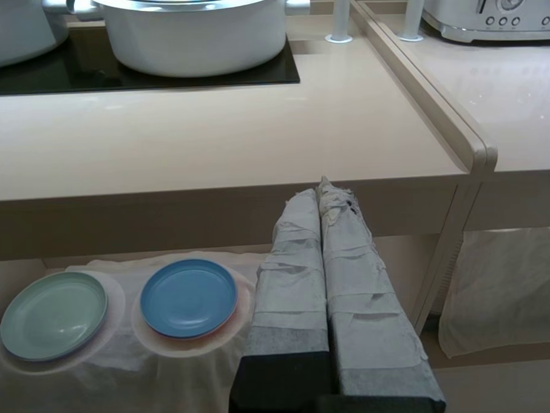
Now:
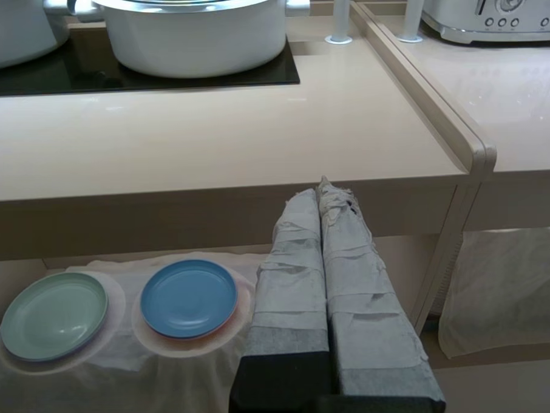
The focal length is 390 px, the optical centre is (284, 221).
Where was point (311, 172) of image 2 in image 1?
[312, 172]
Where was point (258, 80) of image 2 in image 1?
[258, 79]
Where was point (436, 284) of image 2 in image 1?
[437, 284]
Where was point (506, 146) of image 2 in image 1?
[507, 145]
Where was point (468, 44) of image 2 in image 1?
[469, 42]
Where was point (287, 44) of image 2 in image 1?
[287, 42]
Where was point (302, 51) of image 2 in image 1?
[302, 50]
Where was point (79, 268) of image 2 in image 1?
[78, 267]
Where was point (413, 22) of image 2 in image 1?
[414, 20]
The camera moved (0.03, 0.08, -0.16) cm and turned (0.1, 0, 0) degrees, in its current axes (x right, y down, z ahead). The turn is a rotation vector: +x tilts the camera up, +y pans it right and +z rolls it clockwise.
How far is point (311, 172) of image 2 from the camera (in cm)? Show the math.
Same point in image 1: (312, 172)
Lens distortion: small
Without the rotation = (312, 172) rotated by (-0.1, 0, 0) degrees = (312, 173)
Shift in x = 312 - 311 = 1 px, too small to triangulate
Depth ~ 44.1 cm
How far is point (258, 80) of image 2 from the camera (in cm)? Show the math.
Same point in image 1: (258, 79)
Lens distortion: small
Without the rotation = (258, 79) rotated by (-0.1, 0, 0) degrees = (258, 80)
Shift in x = 258 - 258 = 0 px, too small to triangulate
Depth ~ 63.6 cm
